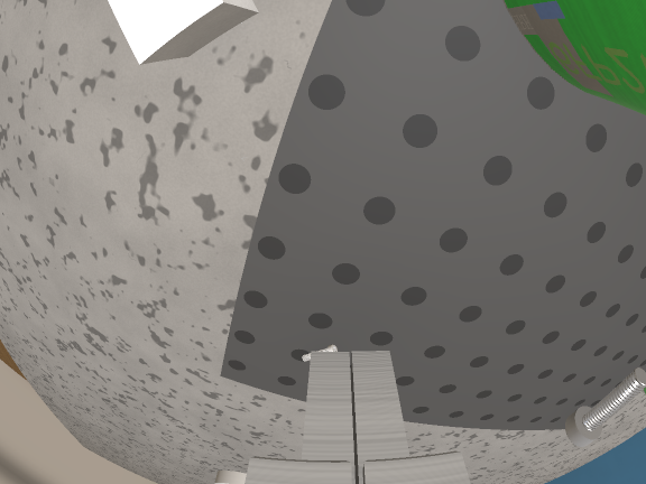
The distance from the camera to the cube near (176, 7) is 4.5 cm.
The cube near (176, 7) and the surface at (455, 175) are 8.0 cm apart.
Along the camera's viewing axis, the bolt near (329, 348) is 12.5 cm out.
Checking the surface at (112, 305) against the surface at (359, 234), the farther from the camera turns out to be the surface at (112, 305).
Between the surface at (293, 177) and the surface at (302, 377), the one closer to the camera is the surface at (293, 177).
The surface at (173, 225) is at a depth of 10.2 cm.
Relative to the camera, the surface at (455, 175) sits at a depth of 8.2 cm.
